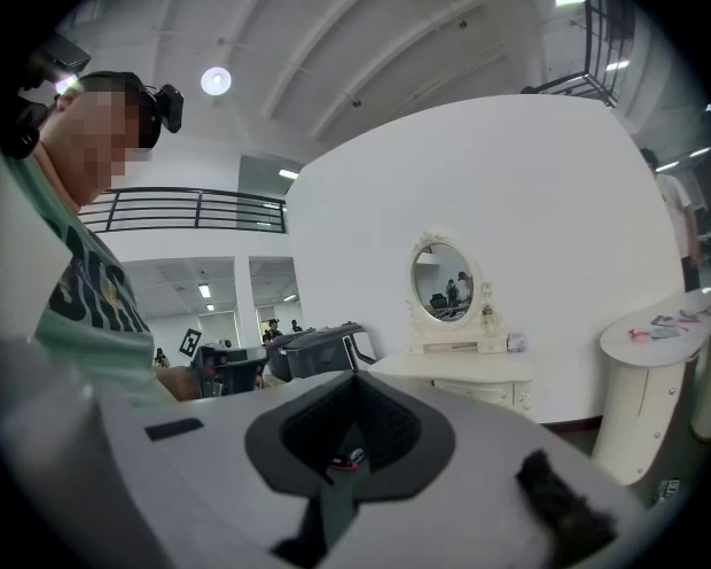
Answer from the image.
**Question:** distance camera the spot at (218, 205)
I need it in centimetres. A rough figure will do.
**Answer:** It's about 245 cm away.

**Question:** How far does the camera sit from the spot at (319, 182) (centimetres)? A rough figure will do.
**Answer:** Approximately 223 cm.

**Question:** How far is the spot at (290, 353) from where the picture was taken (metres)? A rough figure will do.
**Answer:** It's roughly 1.21 m from the lens.

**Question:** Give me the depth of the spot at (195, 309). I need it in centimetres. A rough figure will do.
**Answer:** 383 cm or so.

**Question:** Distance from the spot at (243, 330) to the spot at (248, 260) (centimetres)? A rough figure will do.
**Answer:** Roughly 108 cm in a straight line.

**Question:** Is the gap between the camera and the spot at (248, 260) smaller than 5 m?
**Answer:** Yep.

